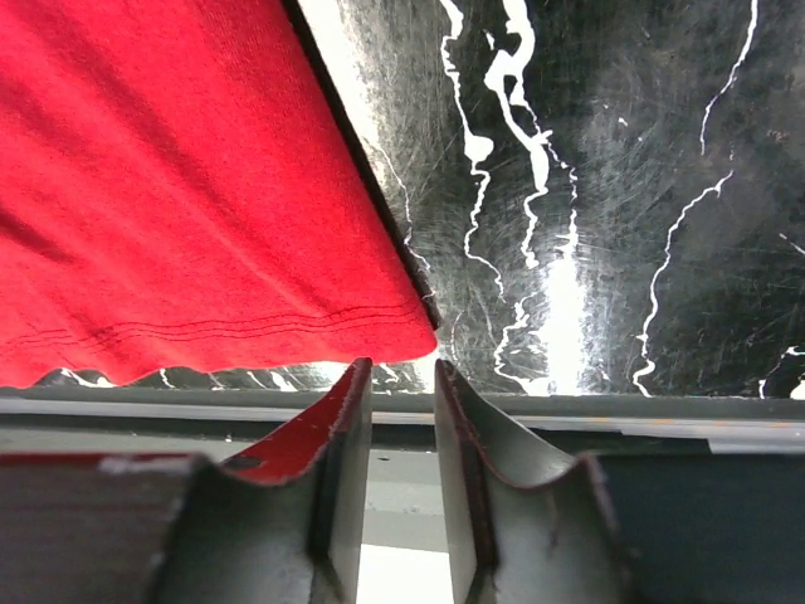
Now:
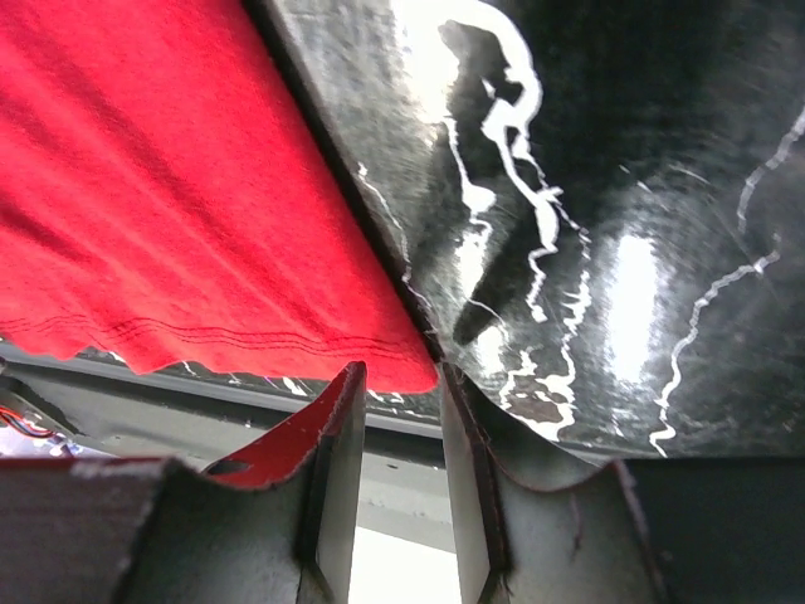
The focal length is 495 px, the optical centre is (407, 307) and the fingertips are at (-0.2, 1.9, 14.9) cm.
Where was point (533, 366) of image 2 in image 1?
[526, 317]
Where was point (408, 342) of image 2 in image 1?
[410, 305]
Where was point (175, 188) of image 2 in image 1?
[181, 164]
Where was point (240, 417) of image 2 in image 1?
[219, 433]
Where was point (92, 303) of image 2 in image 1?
[71, 309]
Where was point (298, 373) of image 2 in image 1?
[295, 359]
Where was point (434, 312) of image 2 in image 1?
[433, 274]
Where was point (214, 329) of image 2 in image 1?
[206, 322]
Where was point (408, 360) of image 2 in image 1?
[410, 323]
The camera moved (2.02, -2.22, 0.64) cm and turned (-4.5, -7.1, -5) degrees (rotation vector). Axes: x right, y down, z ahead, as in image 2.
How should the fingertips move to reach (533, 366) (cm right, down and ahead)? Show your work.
Same point in image 1: (526, 317)
Lens distortion: small
Without the rotation = (526, 317) rotated by (4.5, 7.1, 5) degrees = (594, 291)
Parallax in y = 291 - 366 = -75 px
Pixels from centre = 291 - 307 = -16 px
Depth = (focal length * move down - pixels from centre * move ahead) / parallax = (495 * (-2.22) - (-16) * 0.64) / (-75) = (-1098.9 - (-10.24)) / (-75) = -1088.66 / (-75) = 14.5 cm
Right of the camera = (x - centre x) * depth / focal length = (533 - 407) * 14.5 / 495 = 3.7 cm
Down from the camera = (y - centre y) * depth / focal length = (366 - 307) * 14.5 / 495 = 1.7 cm
Offset = (right, down, depth) - fingertips = (3.7, 1.7, 14.5) - (-0.2, 1.9, 14.9) = (3.9, -0.2, -0.4) cm
Would closing now pinch that exact spot? maybe
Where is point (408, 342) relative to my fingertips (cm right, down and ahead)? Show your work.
Same point in image 1: (410, 305)
Lens distortion: small
Without the rotation = (410, 305) rotated by (4.5, 7.1, 5) degrees = (474, 269)
Parallax in y = 269 - 342 = -73 px
Pixels from centre = 269 - 307 = -38 px
Depth = (focal length * move down - pixels from centre * move ahead) / parallax = (495 * (-2.22) - (-38) * 0.64) / (-73) = (-1098.9 - (-24.32)) / (-73) = -1074.58 / (-73) = 14.7 cm
Right of the camera = (x - centre x) * depth / focal length = (408 - 407) * 14.7 / 495 = 0.0 cm
Down from the camera = (y - centre y) * depth / focal length = (342 - 307) * 14.7 / 495 = 1.0 cm
Offset = (right, down, depth) - fingertips = (0.0, 1.0, 14.7) - (-0.2, 1.9, 14.9) = (0.2, -0.9, -0.2) cm
Would closing now pinch that exact spot? maybe
